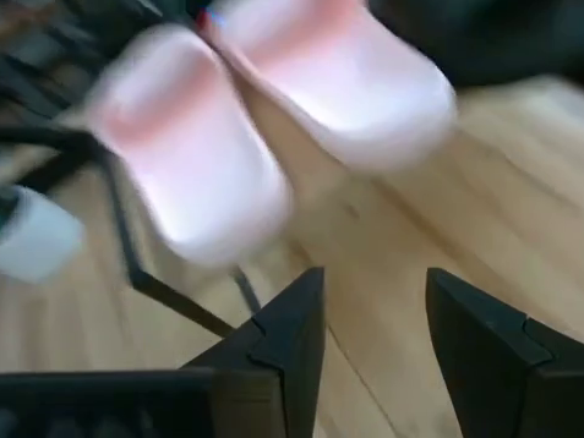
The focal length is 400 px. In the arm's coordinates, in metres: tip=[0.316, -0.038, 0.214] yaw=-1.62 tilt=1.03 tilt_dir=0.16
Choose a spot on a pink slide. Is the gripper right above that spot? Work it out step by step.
Pink slide: at (364, 89)
Spot straight below the gripper: (466, 421)
Offset right in the picture ≈ -0.015 m
Offset up in the picture ≈ 0.148 m
Picture right, in the arm's axes = (cos(yaw), sin(yaw)) = (cos(-1.62), sin(-1.62)) = (-0.049, -0.999)
Picture up, in the arm's axes = (-sin(yaw), cos(yaw)) = (0.999, -0.049)
Move = offset right * picture right + offset up * picture up = -0.015 * (-0.049, -0.999) + 0.148 * (0.999, -0.049) = (0.149, 0.008) m
Target = tip + move = (0.316, -0.038) + (0.149, 0.008) = (0.465, -0.030) m
Distance to move = sqrt(0.149^2 + 0.008^2) = 0.149 m
Lined up (within 0.02 m)? 0.149 >= 0.02, so no
